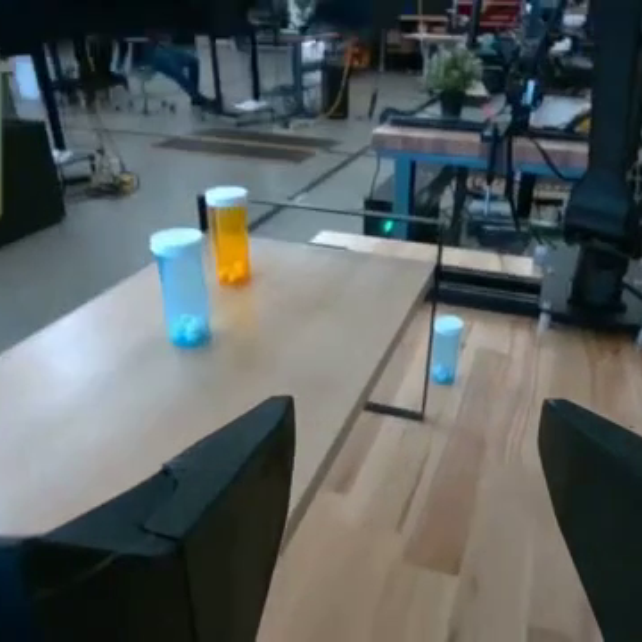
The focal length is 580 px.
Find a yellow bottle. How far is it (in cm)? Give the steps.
Pixel: (227, 220)
Opposite edges: (226, 187), (230, 283)
Size in pixels = √((230 − 226)² + (283 − 187)²) = 96 px
Physical size ≈ 6.4 cm
Depth = focal length × physical size ÷ size in pixels = 580 × 6.4 ÷ 96 = 38.7 cm
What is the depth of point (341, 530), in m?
0.397
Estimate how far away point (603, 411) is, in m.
0.521
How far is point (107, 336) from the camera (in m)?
0.326
